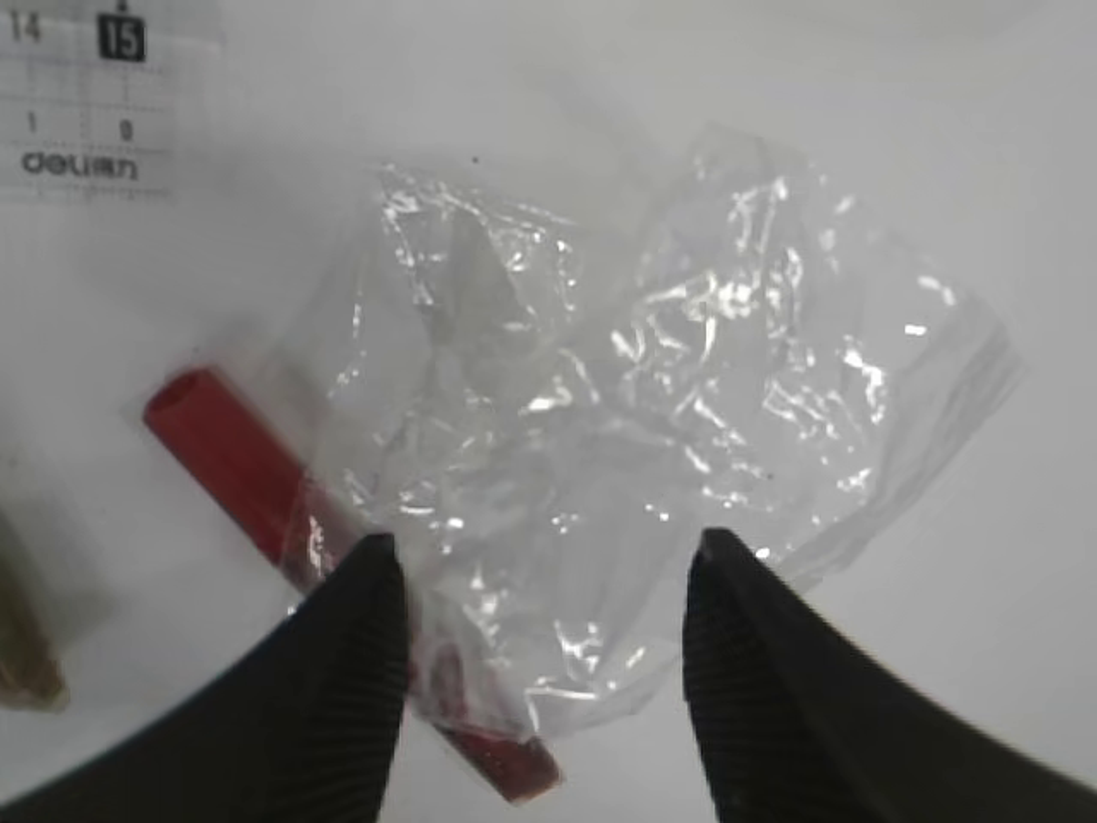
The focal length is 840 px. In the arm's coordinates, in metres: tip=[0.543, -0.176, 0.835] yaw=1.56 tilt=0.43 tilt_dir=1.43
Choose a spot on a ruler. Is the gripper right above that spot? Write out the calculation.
Ruler: pixel (86, 64)
Spot straight below the gripper: (432, 405)
Offset right in the image ≈ -0.045 m
Offset up in the image ≈ 0.066 m
Image right, in the arm's axes = (cos(yaw), sin(yaw)) = (cos(1.56), sin(1.56)) = (0.011, 1.000)
Image up, in the arm's axes = (-sin(yaw), cos(yaw)) = (-1.000, 0.011)
Move = offset right × image right + offset up × image up = -0.045 × (0.011, 1.000) + 0.066 × (-1.000, 0.011) = (-0.066, -0.044) m
Goal = tip + move = (0.543, -0.176) + (-0.066, -0.044) = (0.477, -0.220) m
Length of the move = √((-0.066)² + (-0.044)²) = 0.079 m
Lined up (within 0.02 m)? 0.079 ≥ 0.02, so no
